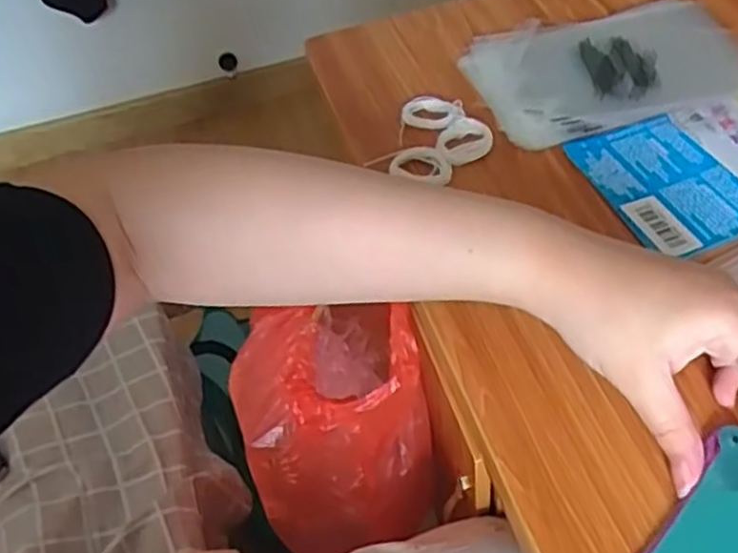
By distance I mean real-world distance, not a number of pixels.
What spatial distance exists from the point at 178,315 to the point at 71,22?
3.076ft

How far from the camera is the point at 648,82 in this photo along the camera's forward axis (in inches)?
21.46

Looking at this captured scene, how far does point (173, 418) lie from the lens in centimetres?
80.7

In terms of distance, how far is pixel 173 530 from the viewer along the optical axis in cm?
71.6

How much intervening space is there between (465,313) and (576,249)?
3.05 inches

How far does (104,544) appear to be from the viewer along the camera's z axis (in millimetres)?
720

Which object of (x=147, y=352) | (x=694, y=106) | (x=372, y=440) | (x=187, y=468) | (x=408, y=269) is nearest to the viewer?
(x=408, y=269)

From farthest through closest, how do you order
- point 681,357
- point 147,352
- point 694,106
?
1. point 147,352
2. point 694,106
3. point 681,357

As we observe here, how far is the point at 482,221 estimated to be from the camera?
1.182 feet

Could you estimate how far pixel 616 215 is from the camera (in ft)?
1.566

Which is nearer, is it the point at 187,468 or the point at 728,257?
the point at 728,257

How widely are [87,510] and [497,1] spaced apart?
605 millimetres

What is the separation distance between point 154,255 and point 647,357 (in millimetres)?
241

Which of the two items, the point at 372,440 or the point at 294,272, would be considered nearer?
the point at 294,272

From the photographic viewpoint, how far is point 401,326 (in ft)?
2.011

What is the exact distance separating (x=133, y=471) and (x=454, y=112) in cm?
48.9

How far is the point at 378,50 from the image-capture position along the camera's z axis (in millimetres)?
632

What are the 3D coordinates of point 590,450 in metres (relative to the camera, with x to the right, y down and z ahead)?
(0.109, 0.086, 0.366)

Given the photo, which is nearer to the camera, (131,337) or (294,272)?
(294,272)

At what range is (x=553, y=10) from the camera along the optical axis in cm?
65.1

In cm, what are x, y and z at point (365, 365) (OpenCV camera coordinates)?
(-0.3, 8.9, 75.0)

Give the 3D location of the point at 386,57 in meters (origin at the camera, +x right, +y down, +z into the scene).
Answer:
(0.015, -0.180, 0.627)

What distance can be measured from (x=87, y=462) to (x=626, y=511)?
0.611 meters
